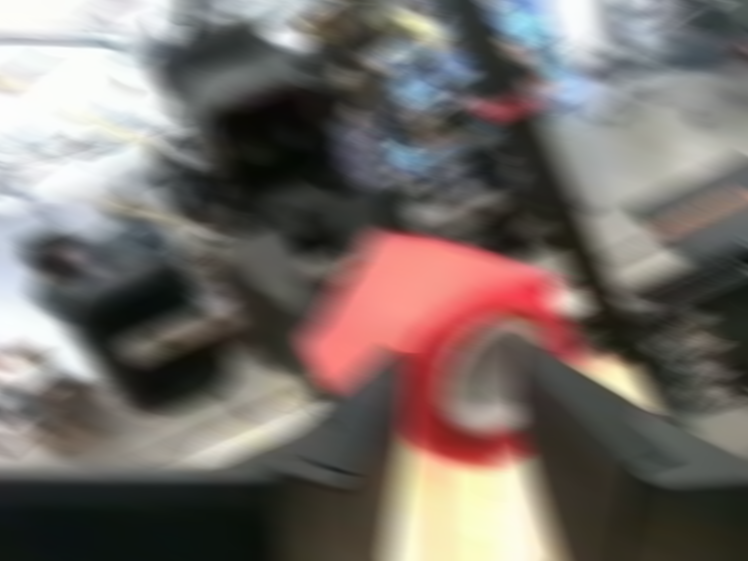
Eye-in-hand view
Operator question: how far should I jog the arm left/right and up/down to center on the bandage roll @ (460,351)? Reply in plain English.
Shift 0.1 cm to the left and 0.3 cm up.
